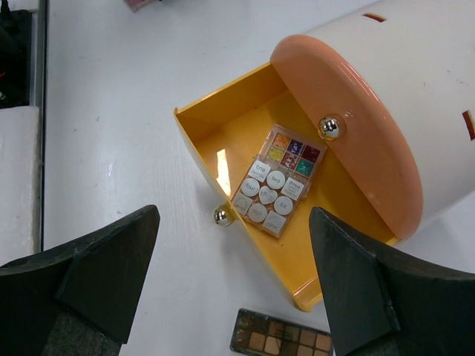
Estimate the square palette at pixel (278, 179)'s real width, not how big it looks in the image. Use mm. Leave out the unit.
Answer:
66
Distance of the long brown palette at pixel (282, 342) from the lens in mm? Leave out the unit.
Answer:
372
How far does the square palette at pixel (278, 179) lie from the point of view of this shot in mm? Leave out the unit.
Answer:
316
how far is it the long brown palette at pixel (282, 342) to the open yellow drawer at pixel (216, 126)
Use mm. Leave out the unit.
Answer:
287
